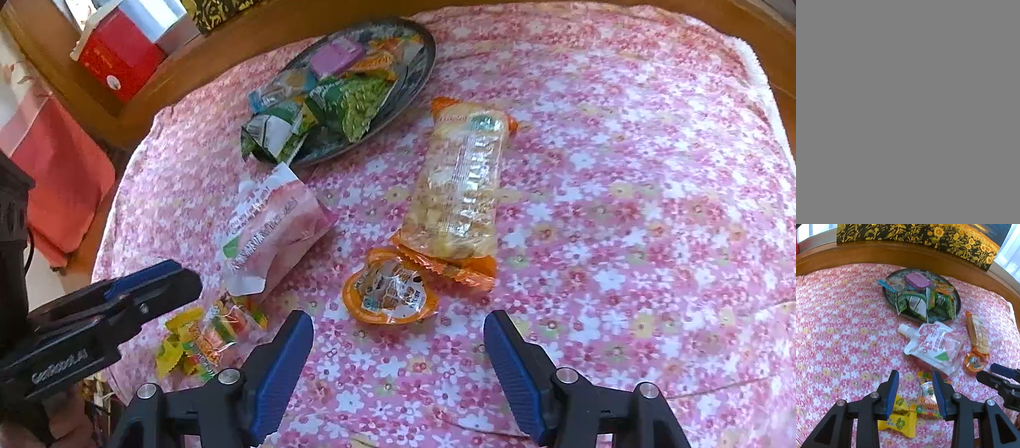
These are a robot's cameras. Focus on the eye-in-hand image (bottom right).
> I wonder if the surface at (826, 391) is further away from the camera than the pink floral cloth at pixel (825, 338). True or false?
False.
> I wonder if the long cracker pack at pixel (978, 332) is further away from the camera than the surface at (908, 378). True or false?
True.
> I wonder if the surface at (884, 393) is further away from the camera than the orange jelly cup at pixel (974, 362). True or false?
False.
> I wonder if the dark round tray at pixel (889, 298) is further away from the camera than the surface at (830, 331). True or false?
True.
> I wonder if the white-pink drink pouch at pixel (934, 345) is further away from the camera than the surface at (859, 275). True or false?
False.
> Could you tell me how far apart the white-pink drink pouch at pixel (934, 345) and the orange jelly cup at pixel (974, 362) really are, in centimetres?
9.2
